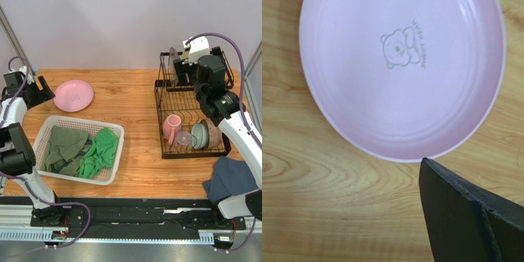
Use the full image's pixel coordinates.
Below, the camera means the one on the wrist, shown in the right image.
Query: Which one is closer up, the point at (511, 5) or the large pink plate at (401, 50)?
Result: The large pink plate at (401, 50).
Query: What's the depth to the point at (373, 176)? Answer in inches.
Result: 11.6 in.
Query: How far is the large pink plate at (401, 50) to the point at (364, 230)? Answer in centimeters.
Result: 16.8 cm.
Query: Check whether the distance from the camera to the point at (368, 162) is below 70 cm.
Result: Yes.
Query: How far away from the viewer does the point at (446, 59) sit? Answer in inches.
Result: 12.4 in.
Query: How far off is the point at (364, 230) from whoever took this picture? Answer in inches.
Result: 11.6 in.
